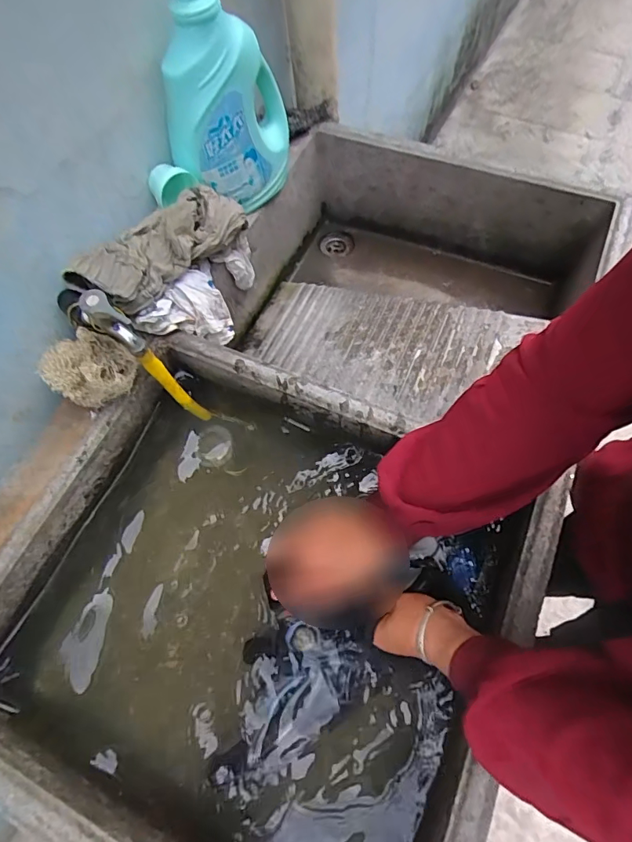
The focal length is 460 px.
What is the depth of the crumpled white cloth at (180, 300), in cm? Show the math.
Edges: (134, 321), (232, 321)
Actual size ≈ 13.7 cm
Size in the image = 232 − 134 = 98 px
Distance from the camera = focal length × actual size / size in the image = 460 × 13.7 / 98 = 64.3 cm
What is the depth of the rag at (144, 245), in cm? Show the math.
Edges: (80, 288), (217, 192)
Actual size ≈ 21.3 cm
Size in the image = √((217 − 80)² + (288 − 192)²) = 167 px
Distance from the camera = focal length × actual size / size in the image = 460 × 21.3 / 167 = 58.7 cm
